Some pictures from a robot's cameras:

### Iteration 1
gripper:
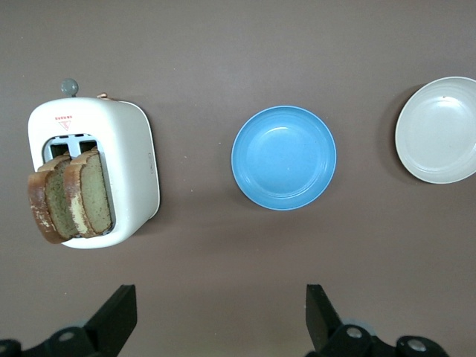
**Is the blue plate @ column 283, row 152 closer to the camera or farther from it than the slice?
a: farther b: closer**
a


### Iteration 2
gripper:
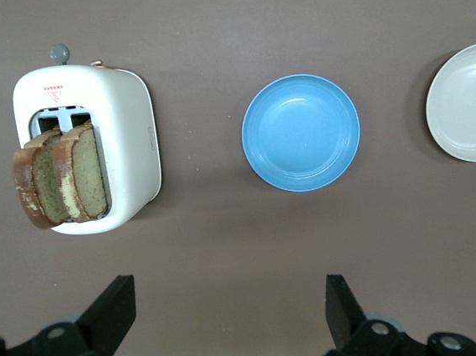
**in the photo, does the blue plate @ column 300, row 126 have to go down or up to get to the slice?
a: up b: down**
b

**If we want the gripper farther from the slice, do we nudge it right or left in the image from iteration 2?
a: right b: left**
a

